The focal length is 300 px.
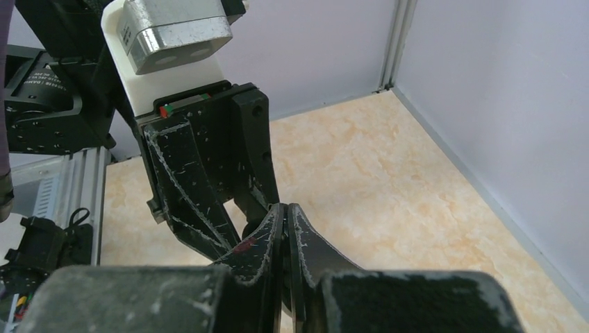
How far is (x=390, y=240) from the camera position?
528 mm

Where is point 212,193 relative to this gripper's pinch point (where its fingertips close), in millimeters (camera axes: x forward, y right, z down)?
(30, -45, -6)

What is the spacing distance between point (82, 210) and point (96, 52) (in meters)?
0.507

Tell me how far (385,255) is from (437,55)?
431 millimetres

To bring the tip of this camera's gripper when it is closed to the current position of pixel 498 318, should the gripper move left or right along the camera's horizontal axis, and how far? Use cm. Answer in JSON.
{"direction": "right", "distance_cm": 2.5}

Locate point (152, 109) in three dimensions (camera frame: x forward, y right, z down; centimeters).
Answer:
(16.8, -8.0, -3.3)

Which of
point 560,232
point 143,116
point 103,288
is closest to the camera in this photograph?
point 103,288

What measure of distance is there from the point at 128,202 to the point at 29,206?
20.5 centimetres

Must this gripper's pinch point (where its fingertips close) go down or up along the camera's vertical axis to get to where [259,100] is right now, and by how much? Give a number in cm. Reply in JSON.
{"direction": "up", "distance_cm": 6.2}

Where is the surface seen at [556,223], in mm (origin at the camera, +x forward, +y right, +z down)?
(480, 422, 89)

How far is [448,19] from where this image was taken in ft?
1.890

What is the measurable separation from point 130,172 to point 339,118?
1.591 feet

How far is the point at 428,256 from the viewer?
507 mm

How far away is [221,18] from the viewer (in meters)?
0.135

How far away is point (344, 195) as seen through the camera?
0.587 metres

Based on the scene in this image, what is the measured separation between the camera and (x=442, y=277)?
3.4cm

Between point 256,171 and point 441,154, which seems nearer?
point 256,171

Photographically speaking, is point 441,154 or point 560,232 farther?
point 441,154

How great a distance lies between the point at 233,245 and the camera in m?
0.183

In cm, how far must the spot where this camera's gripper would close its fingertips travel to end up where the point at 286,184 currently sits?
45.9

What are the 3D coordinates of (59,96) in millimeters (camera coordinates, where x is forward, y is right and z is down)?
(222, -176, -54)

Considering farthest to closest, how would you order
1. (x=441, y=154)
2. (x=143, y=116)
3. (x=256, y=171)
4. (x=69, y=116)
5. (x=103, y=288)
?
(x=441, y=154) → (x=69, y=116) → (x=256, y=171) → (x=143, y=116) → (x=103, y=288)

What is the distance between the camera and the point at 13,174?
0.652m

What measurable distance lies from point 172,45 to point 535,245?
64.1 cm

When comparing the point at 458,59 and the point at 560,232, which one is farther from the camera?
the point at 458,59

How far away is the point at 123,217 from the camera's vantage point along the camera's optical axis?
57.9 cm

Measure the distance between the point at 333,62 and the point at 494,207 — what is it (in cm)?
46.6
